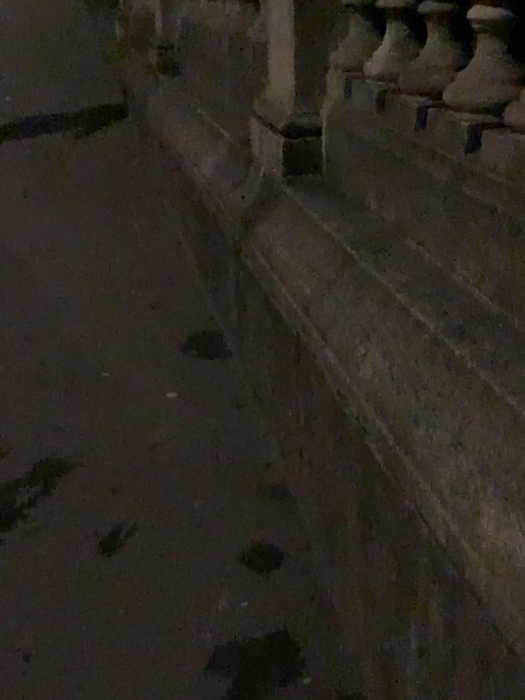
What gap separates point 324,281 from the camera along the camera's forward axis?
1.89 m

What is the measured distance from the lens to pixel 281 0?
7.87 feet

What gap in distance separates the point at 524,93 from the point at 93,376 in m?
1.76

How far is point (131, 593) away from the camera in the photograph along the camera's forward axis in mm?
1959

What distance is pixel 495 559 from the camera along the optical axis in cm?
106

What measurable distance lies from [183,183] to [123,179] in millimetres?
952

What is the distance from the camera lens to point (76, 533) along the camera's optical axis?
2.15 metres

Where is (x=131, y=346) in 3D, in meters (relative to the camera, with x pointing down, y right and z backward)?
(-0.01, -0.44, -3.08)

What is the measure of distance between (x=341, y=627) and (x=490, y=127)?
3.21 feet

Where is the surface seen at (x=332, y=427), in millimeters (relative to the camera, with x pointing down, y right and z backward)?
(146, 133, -1706)

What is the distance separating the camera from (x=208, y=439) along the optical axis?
251 cm

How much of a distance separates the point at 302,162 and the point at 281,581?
1.09m

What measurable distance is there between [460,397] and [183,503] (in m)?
1.10

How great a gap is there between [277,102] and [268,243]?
42cm

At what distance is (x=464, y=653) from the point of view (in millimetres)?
1147

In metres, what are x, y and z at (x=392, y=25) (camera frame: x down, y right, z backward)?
(-0.73, 0.29, -2.08)

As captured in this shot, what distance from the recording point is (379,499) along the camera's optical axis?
58.8 inches

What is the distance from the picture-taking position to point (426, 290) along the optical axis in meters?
1.61
